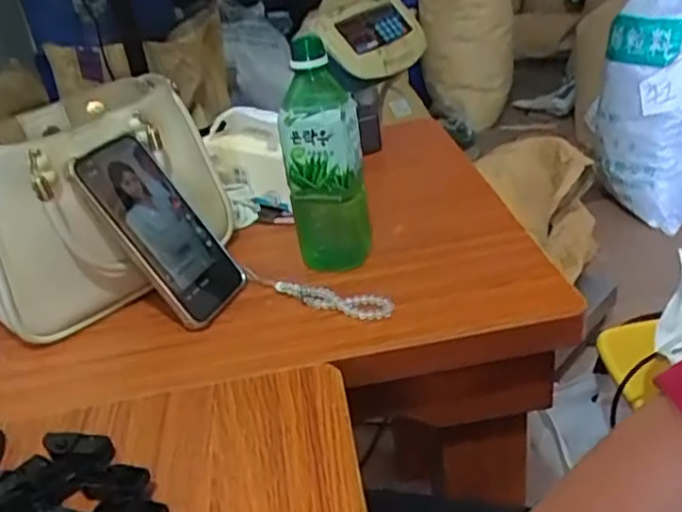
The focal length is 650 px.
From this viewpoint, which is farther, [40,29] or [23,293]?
[40,29]

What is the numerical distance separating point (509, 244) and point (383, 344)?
17.3cm

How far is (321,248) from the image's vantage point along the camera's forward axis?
58.9 centimetres

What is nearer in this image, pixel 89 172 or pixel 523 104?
pixel 89 172

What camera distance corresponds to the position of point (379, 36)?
1162mm

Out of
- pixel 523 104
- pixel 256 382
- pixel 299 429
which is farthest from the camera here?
pixel 523 104

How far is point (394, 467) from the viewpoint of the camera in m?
1.134

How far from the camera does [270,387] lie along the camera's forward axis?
466 mm

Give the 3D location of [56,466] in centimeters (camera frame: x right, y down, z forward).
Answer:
(-17.8, 13.2, 40.6)

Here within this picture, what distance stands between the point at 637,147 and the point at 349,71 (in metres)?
0.842

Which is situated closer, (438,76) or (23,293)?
(23,293)

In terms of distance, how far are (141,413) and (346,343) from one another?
0.159 meters

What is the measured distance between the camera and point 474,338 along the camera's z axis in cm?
49.8

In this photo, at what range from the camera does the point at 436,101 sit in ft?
6.650

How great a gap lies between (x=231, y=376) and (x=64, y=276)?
177 millimetres

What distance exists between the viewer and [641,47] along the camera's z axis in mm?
1465

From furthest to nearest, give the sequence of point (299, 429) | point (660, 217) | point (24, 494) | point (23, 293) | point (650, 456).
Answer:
point (660, 217) > point (23, 293) > point (299, 429) > point (24, 494) > point (650, 456)

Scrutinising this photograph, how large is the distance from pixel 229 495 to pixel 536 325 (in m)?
0.259

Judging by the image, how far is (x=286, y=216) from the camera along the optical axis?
2.283ft

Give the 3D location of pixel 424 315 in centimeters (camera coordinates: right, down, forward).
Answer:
(6.7, 4.8, 52.1)

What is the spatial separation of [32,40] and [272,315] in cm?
188.9

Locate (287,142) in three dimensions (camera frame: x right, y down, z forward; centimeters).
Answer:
(-4.3, -9.2, 52.7)

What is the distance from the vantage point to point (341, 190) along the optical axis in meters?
0.545
